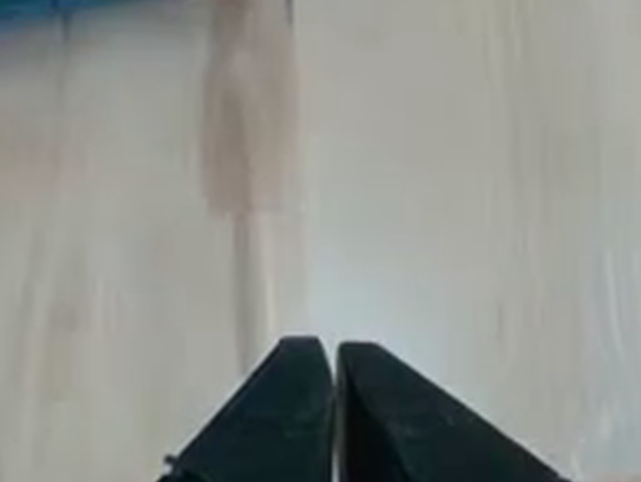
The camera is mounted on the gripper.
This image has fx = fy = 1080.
Q1. Please tell me the depth of the surface at (x=440, y=18) as seen from the camera.
1: 0.182 metres
2: 0.410 metres
3: 0.273 metres
A1. 3: 0.273 metres

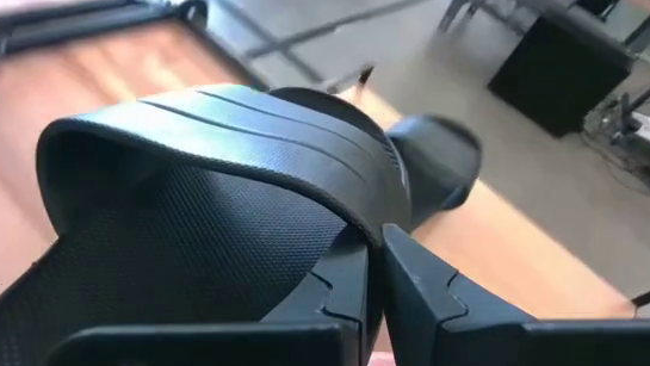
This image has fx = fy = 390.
Q2. Please tell me the depth of the surface at (x=158, y=242) as seen from the camera.
1: 0.069 metres
2: 0.494 metres
3: 0.256 metres
4: 0.133 metres
A2. 4: 0.133 metres

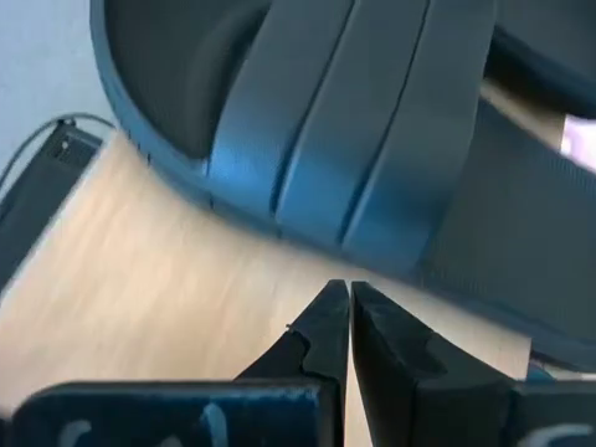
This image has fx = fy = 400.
Q3. Please tell me the depth of the surface at (x=206, y=328) as seen from the camera.
1: 0.314 metres
2: 0.067 metres
3: 0.145 metres
4: 0.031 metres
A3. 3: 0.145 metres

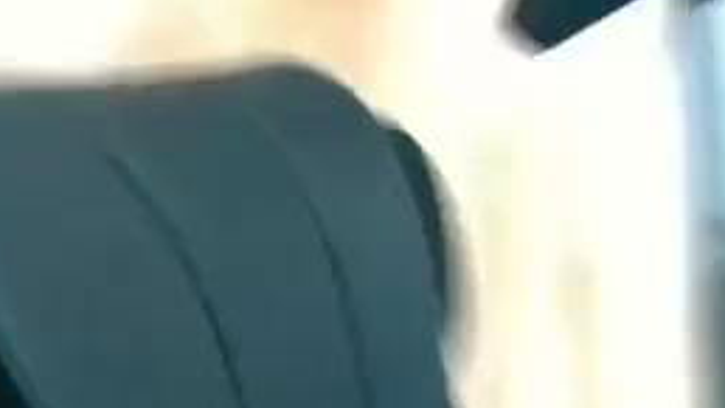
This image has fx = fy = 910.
Q4. Please tell me the depth of the surface at (x=540, y=99) as seen from the camera.
1: 0.359 metres
2: 0.205 metres
3: 0.117 metres
A4. 1: 0.359 metres

